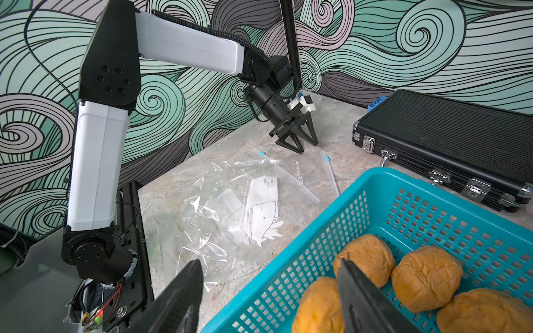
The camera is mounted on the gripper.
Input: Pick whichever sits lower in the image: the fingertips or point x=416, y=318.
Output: point x=416, y=318
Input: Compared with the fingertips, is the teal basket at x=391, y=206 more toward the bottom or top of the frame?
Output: top
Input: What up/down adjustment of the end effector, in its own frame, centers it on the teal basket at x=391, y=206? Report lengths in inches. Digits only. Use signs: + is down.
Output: 4.4
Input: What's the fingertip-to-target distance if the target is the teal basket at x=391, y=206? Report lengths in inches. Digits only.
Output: 11.7
